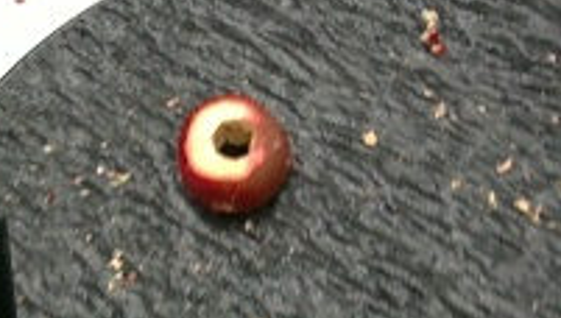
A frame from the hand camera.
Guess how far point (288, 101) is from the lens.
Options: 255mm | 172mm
172mm
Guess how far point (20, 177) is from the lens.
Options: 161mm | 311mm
161mm
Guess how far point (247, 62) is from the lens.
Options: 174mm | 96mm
174mm
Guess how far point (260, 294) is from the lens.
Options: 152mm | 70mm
152mm
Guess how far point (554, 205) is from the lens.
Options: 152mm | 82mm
152mm
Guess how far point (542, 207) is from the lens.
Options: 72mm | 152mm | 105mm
152mm
